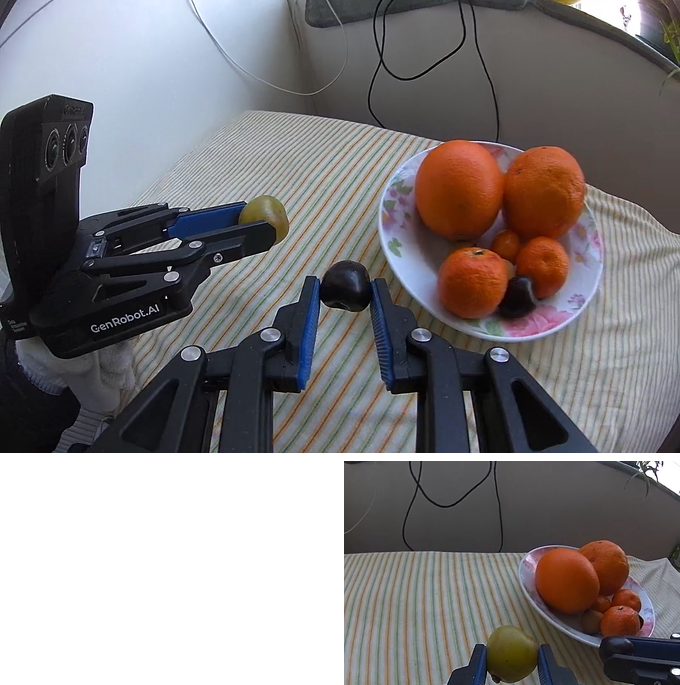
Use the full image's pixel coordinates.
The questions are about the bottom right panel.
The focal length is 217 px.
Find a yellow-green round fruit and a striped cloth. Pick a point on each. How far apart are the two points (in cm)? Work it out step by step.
Yellow-green round fruit: pixel (512, 658), depth ≈ 11.3 cm
Striped cloth: pixel (358, 625), depth ≈ 17.5 cm
Offset in the image plane ≈ 15.4 cm
Depth offset = 17.5 - 11.3 = 6.2 cm
Distance = √(offset in the image plane² + depth offset²) = √(15.4² + 6.2²) = 16.6 cm
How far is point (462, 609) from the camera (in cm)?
22.1
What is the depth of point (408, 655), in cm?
16.7
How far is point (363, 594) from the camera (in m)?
0.203
